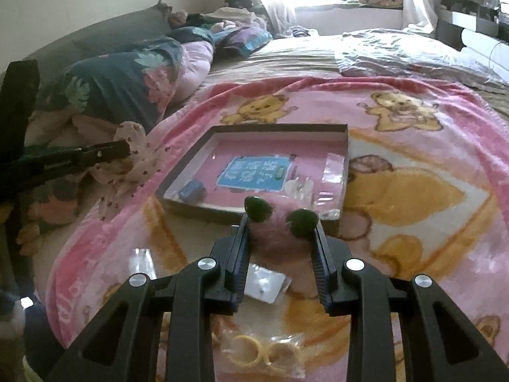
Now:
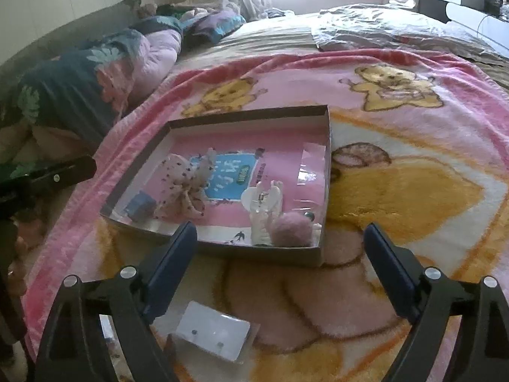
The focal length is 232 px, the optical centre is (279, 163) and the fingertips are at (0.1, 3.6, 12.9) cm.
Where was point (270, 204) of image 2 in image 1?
[305, 193]
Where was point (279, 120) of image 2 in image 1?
[308, 134]
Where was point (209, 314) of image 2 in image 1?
[254, 269]
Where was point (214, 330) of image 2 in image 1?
[257, 280]
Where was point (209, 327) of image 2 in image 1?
[254, 278]
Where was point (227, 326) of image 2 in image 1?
[267, 278]
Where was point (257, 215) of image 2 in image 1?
[296, 200]
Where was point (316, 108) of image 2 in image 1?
[338, 127]
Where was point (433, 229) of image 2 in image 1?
[422, 218]
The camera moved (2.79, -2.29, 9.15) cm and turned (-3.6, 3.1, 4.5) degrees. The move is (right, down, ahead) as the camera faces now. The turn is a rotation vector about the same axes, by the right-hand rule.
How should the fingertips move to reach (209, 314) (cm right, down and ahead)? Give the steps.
In image 1: (254, 269)
Lens distortion: too large to triangulate
Depth by eye ≈ 16.7 cm
Right of the camera ≈ -6.3 cm
Down from the camera ≈ 13.4 cm
Offset = (right, down, depth) - fingertips = (-6.3, 13.4, 16.7) - (0.1, 3.6, 12.9) = (-6.4, 9.8, 3.8) cm
Between the fingers? no
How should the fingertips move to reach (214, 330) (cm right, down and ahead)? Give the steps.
In image 1: (257, 280)
Lens distortion: too large to triangulate
Depth by eye ≈ 15.3 cm
Right of the camera ≈ -5.6 cm
Down from the camera ≈ 14.2 cm
Offset = (right, down, depth) - fingertips = (-5.6, 14.2, 15.3) - (0.1, 3.6, 12.9) = (-5.7, 10.6, 2.4) cm
Between the fingers? no
